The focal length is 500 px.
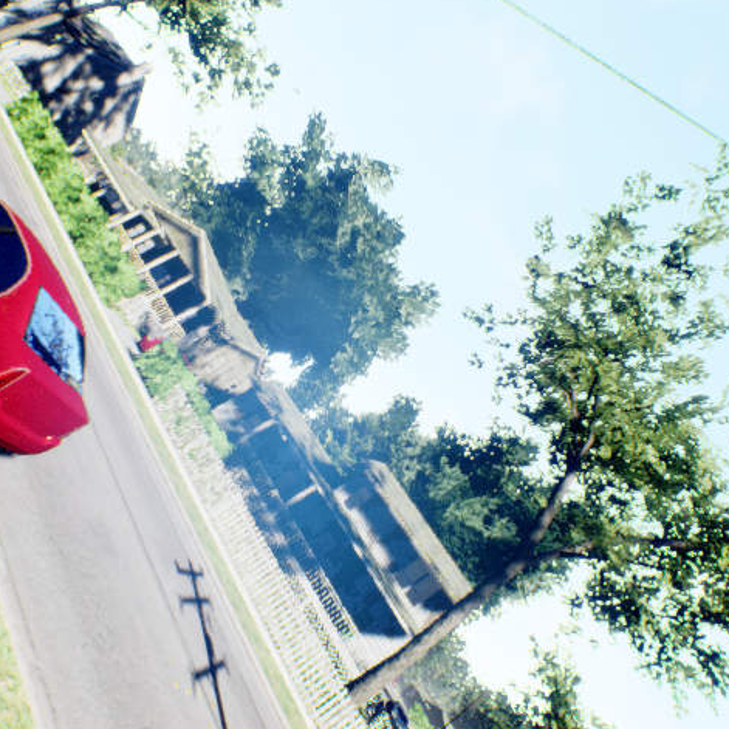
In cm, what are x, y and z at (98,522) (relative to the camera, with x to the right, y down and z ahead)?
(-426, 251, 762)

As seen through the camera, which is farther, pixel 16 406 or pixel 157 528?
pixel 157 528

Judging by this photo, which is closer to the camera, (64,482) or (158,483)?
(64,482)

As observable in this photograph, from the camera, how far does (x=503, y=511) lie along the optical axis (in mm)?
52693

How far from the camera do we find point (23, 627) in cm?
463

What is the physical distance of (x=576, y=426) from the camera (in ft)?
63.7

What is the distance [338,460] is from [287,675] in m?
36.7

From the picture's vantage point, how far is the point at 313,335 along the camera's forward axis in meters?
72.7

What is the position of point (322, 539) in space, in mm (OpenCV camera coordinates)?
(-2911, 11710, 33194)

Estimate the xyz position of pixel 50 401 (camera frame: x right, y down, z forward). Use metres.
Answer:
(-3.54, 0.41, 5.32)

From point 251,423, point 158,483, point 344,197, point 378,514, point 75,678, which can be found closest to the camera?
point 75,678

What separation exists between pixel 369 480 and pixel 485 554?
61.9 ft

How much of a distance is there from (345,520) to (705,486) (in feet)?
60.8

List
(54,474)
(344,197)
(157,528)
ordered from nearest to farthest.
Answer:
(54,474), (157,528), (344,197)

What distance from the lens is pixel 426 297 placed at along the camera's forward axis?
223 ft

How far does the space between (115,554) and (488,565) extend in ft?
150

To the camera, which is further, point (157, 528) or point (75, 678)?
point (157, 528)

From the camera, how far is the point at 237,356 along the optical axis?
1549 inches

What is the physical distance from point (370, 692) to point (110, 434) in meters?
11.6

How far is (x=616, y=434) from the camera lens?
1563cm

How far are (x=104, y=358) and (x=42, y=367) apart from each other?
35.5 feet

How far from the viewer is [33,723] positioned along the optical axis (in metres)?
3.92

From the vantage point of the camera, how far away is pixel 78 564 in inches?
248
